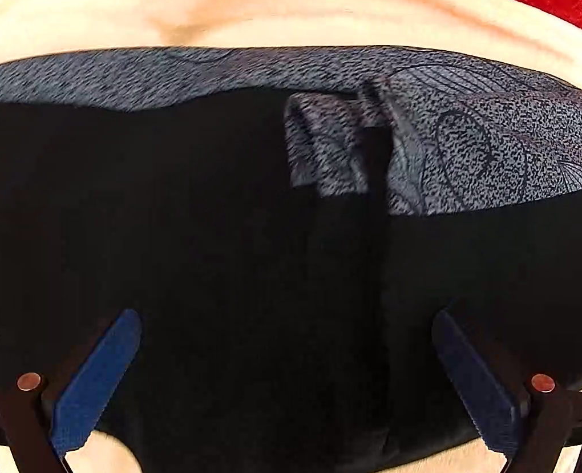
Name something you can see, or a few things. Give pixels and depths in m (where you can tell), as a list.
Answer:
- cream towel [280, 4]
- black pants [194, 249]: 0.121 m

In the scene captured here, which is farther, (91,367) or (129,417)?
(129,417)

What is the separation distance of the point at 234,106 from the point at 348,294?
0.285ft

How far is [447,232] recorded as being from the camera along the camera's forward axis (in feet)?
0.373

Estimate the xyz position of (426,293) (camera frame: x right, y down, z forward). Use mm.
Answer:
(45, 20, 109)

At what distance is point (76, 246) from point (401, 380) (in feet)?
0.424

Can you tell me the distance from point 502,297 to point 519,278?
11 mm

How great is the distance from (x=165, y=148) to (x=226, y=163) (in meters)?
0.028

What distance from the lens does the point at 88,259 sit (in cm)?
12.0

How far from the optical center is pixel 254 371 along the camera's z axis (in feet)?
0.356

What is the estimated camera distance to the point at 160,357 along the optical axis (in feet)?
0.366

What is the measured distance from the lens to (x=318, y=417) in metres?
0.102

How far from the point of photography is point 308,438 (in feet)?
0.332

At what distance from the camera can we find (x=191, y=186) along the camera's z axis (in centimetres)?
12.7

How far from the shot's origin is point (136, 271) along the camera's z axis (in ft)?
0.391

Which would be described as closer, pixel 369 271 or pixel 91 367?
pixel 91 367

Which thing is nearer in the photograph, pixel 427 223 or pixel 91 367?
pixel 91 367

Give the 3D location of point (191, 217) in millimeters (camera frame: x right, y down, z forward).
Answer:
(-36, -7, 124)
